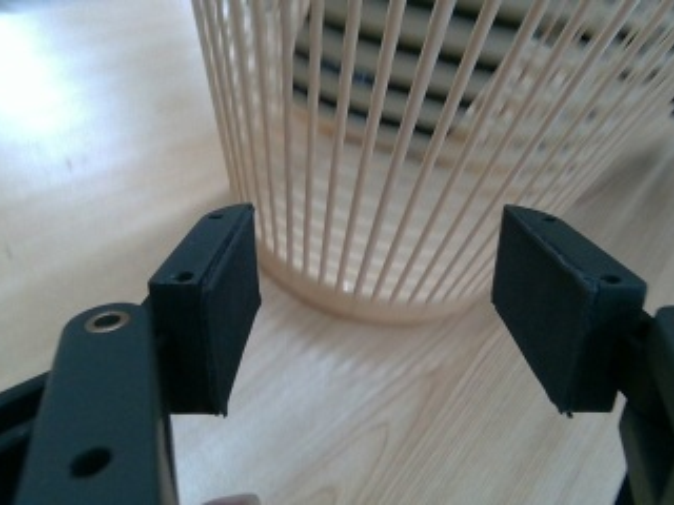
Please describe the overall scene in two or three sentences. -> Two black gripper fingers extend into the view from the left and right sides, above a pale, wood-like surface. Beyond them stands a cream-coloured, basket-like object with thin, spaced rods rising from a rounded base. Dark and light bands are visible through the rods, and a bright patch of light falls on the surface at the upper left.
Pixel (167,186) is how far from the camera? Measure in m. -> ~0.309 m
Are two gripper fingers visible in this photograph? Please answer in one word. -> Yes
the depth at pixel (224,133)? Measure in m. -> ~0.230 m
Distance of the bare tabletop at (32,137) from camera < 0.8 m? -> Yes
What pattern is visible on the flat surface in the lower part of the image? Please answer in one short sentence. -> The surface displays a wood-grain pattern.
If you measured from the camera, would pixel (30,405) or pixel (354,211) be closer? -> Pixel (30,405)
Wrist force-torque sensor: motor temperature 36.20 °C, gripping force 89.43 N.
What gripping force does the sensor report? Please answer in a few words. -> 89.43 N
